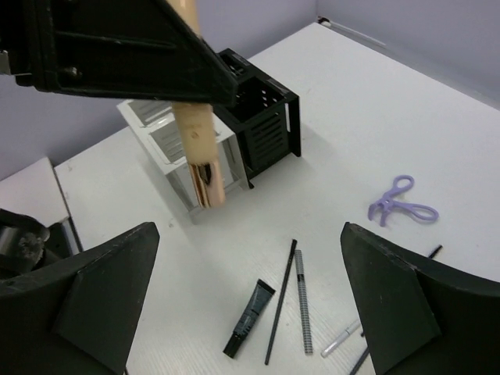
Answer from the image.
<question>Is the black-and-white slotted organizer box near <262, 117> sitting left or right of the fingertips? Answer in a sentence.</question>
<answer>Compared with the jaws, the black-and-white slotted organizer box near <262, 117> is off to the right.</answer>
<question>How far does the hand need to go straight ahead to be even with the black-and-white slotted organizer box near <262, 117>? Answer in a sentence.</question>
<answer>In the pointing direction, the distance still to close between the jaws and the black-and-white slotted organizer box near <262, 117> is 26.0 centimeters.</answer>
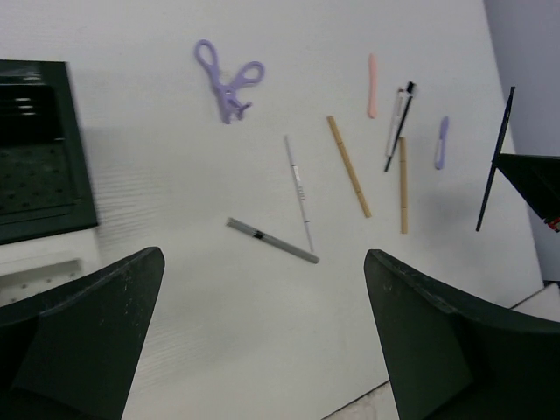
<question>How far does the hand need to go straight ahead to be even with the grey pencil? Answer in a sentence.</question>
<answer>In the pointing direction, the distance still to close between the jaws and the grey pencil is 15.1 centimeters.</answer>
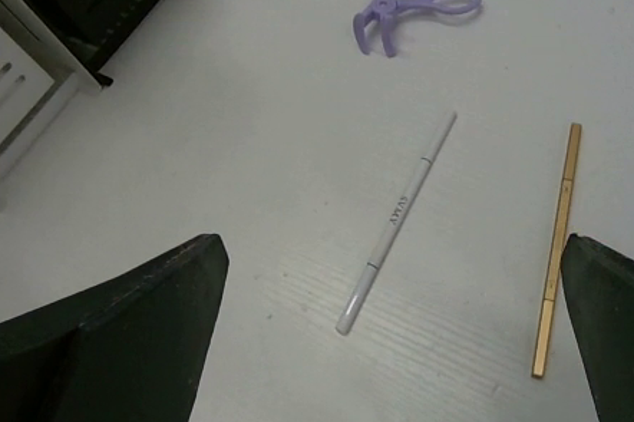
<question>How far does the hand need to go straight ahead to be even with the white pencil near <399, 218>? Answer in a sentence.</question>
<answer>In the pointing direction, the distance still to close between the jaws and the white pencil near <399, 218> is 11.3 centimeters.</answer>
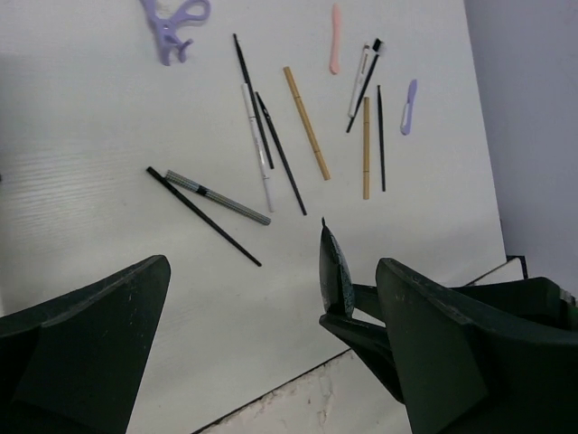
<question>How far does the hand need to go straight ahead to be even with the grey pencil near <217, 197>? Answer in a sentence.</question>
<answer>In the pointing direction, the distance still to close between the jaws and the grey pencil near <217, 197> is 17.7 centimeters.</answer>
